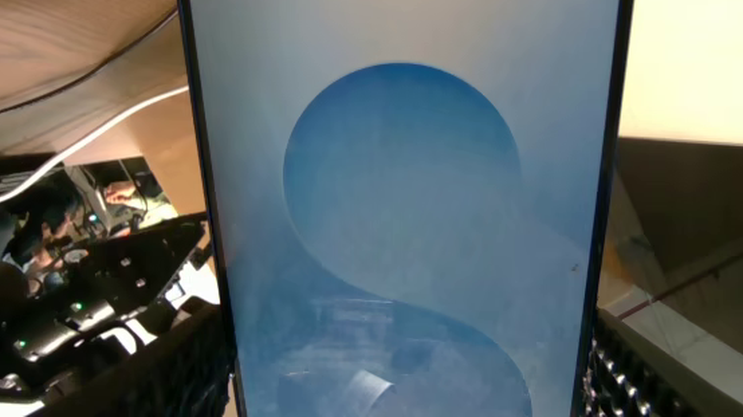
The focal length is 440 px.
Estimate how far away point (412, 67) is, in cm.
7.7
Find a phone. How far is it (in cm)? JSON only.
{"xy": [405, 59], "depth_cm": 7.6}
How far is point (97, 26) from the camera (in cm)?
32.2
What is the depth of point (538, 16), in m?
0.07
